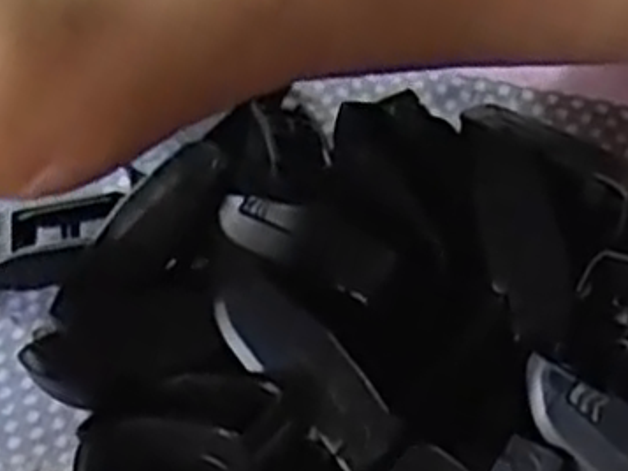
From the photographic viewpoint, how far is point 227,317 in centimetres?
24.1

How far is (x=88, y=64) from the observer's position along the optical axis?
19.9 centimetres

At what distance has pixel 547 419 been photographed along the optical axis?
0.238 meters

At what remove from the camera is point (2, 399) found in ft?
0.939

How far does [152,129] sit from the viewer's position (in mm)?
211

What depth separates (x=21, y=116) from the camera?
0.199m

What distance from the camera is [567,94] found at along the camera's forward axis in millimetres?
321

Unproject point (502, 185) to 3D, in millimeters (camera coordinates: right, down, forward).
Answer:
(44, -12, 273)

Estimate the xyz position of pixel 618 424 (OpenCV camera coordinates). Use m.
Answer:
(0.062, 0.038, 0.233)

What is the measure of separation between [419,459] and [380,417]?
11 millimetres

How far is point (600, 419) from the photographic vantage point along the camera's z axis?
0.768 feet

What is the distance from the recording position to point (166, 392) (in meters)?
0.241

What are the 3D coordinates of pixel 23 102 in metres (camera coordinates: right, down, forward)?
(-0.049, -0.022, 0.198)

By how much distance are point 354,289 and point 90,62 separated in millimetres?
76
